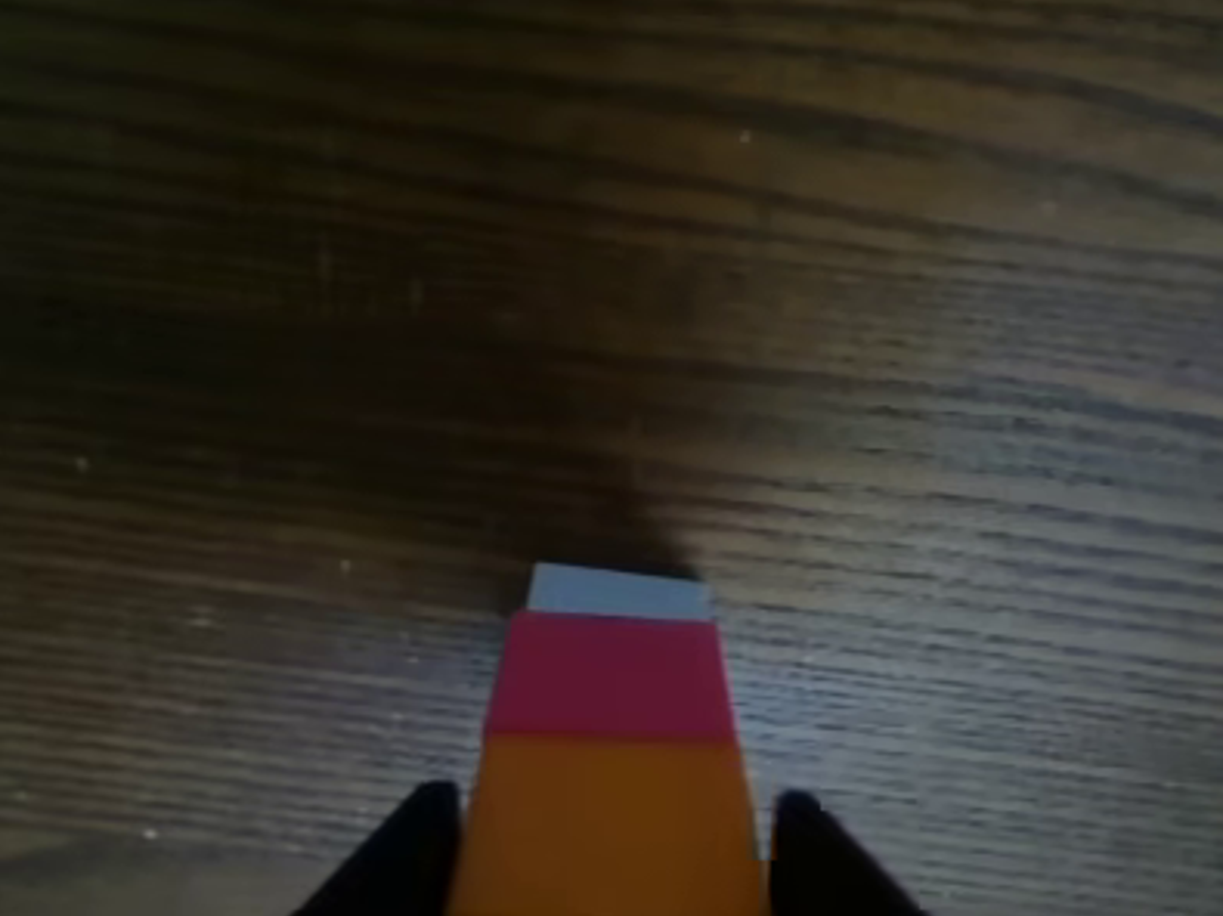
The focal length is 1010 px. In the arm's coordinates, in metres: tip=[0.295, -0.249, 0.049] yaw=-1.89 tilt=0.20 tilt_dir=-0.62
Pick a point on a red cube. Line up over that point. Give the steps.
Red cube: pixel (608, 679)
Going straight down, the gripper lands at: (603, 850)
Gap right in the picture ≈ 0.000 m
Gap up in the picture ≈ 0.005 m
Picture right, in the arm's axes = (cos(yaw), sin(yaw)) = (cos(-1.89), sin(-1.89)) = (-0.314, -0.949)
Picture up, in the arm's axes = (-sin(yaw), cos(yaw)) = (0.949, -0.314)
Move = gap right × picture right + gap up × picture up = 0.000 × (-0.314, -0.949) + 0.005 × (0.949, -0.314) = (0.005, -0.002) m
New position = tip + move = (0.295, -0.249) + (0.005, -0.002) = (0.300, -0.251) m
Length of the move = √(0.005² + (-0.002)²) = 0.005 m
Lined up before moving (within 0.02 m)? 0.005 < 0.02, so yes
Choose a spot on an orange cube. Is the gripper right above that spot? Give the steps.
Orange cube: pixel (608, 868)
Going straight down, the gripper lands at: (603, 850)
Gap right in the picture ≈ 0.000 m
Gap up in the picture ≈ 0.003 m
Picture right, in the arm's axes = (cos(yaw), sin(yaw)) = (cos(-1.89), sin(-1.89)) = (-0.314, -0.949)
Picture up, in the arm's axes = (-sin(yaw), cos(yaw)) = (0.949, -0.314)
Move = gap right × picture right + gap up × picture up = 0.000 × (-0.314, -0.949) + 0.003 × (0.949, -0.314) = (0.003, -0.001) m
New position = tip + move = (0.295, -0.249) + (0.003, -0.001) = (0.298, -0.250) m
Length of the move = √(0.003² + (-0.001)²) = 0.003 m
Lined up (within 0.02 m)? 0.003 < 0.02, so yes
